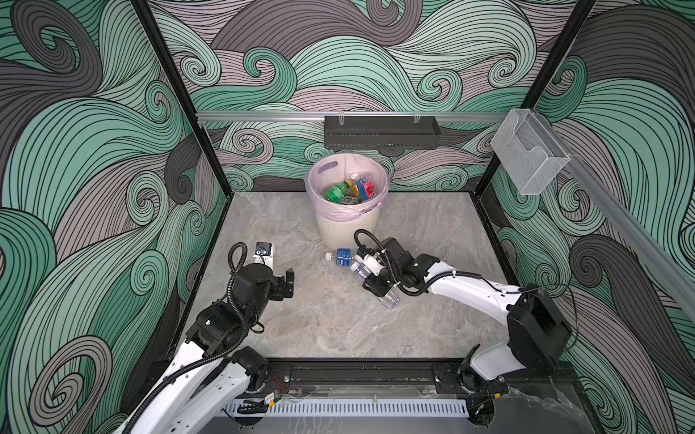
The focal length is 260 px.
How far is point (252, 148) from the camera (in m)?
1.095
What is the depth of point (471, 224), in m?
1.124
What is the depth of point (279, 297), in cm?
63.8
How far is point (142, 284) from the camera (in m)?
0.747
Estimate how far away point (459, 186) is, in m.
1.255
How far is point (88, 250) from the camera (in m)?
0.587
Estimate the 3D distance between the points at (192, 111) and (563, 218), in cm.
128.1
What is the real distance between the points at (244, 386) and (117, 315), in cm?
37.1
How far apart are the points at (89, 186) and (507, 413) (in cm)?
117.7
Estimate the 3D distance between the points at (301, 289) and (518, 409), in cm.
70.6
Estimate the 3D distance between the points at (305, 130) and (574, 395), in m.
1.174
